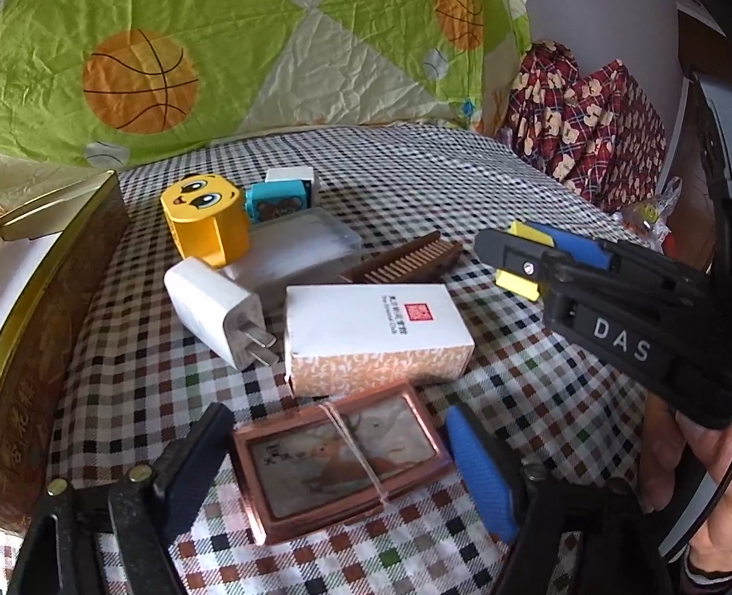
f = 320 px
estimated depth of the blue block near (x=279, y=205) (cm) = 20.8
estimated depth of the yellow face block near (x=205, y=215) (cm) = 13.0
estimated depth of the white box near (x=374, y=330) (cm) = 12.7
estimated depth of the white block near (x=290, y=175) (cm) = 23.6
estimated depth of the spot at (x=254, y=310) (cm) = 12.6
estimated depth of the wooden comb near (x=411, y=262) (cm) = 19.3
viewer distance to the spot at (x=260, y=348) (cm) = 13.0
